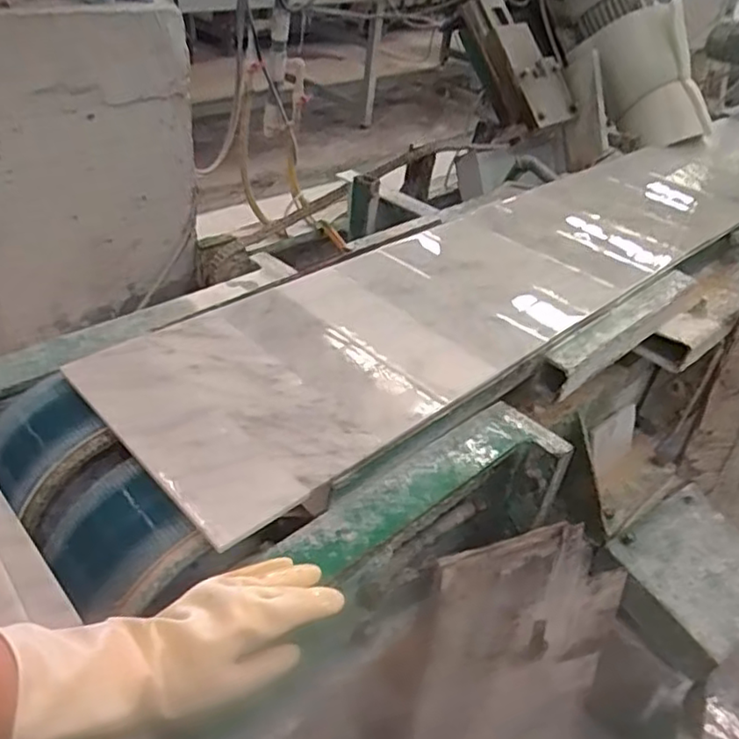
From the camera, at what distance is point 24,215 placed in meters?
1.414

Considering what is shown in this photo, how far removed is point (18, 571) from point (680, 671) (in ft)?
3.011

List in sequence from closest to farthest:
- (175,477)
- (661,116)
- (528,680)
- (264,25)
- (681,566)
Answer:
(175,477)
(528,680)
(681,566)
(661,116)
(264,25)

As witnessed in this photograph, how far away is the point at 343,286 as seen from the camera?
2.952ft

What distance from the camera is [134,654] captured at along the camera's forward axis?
41.8 centimetres

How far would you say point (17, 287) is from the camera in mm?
1547

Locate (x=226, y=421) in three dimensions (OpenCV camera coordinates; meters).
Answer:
(-0.146, 0.053, 0.648)

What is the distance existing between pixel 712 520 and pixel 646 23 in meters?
0.985

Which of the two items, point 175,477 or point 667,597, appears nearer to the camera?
point 175,477

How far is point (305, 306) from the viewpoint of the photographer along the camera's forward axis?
2.798 ft

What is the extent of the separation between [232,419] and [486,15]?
1.131m

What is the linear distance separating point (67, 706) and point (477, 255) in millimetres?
788

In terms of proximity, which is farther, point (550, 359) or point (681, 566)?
point (681, 566)

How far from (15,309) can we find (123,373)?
1114mm

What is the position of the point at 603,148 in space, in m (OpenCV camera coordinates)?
(0.504, -0.477, 1.449)

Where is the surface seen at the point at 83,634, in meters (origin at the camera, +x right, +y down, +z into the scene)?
(-0.185, 0.171, 0.404)

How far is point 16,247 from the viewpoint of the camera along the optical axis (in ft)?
4.816

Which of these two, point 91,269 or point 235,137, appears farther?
point 235,137

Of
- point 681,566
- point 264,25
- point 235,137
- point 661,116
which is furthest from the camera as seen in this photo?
point 235,137

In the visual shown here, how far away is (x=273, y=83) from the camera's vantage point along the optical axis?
212.6cm

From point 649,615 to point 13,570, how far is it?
0.878 m

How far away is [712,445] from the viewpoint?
46.50 inches

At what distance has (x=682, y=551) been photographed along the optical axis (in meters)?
1.059
